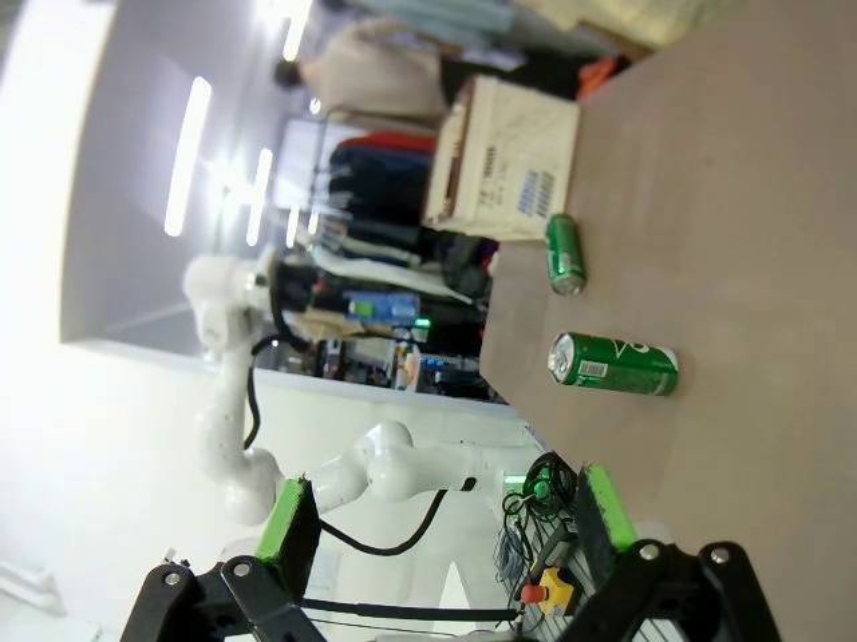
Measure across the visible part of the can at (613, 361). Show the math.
Physical size: about 4.8 cm
Edges: (610, 388), (616, 339)
Size in the image = sqrt((616 - 610)^2 + (388 - 339)^2) = 49 px
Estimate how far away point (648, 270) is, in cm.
53.3
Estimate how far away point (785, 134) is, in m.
0.321
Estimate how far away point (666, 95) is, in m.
0.518
